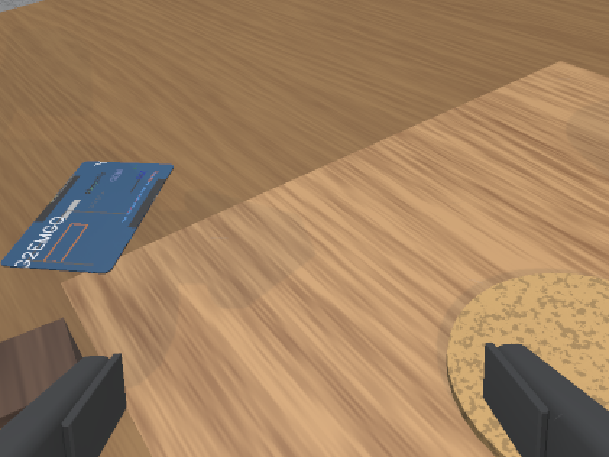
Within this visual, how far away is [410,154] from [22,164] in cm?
21.7

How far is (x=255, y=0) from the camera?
1.720ft

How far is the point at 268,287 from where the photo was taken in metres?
0.241

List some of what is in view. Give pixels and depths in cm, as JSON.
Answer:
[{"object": "coaster", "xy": [579, 342], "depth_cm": 20.4}, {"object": "block", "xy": [28, 368], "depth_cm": 18.2}, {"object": "card", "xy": [90, 219], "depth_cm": 28.5}]

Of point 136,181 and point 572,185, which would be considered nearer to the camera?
point 572,185

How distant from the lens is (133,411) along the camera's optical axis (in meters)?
0.199

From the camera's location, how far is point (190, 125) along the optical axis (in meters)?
0.355

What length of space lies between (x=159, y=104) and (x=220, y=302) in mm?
189

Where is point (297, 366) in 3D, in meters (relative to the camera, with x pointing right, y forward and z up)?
(-0.003, 0.209, -0.049)

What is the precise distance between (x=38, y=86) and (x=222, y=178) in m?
0.195

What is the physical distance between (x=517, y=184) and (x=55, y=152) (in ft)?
0.836

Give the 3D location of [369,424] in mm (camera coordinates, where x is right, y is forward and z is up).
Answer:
(21, 189, -64)

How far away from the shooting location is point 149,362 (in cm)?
21.5

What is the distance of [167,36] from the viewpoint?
0.471m

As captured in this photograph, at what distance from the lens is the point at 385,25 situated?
1.500ft

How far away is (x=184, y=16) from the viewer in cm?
50.5
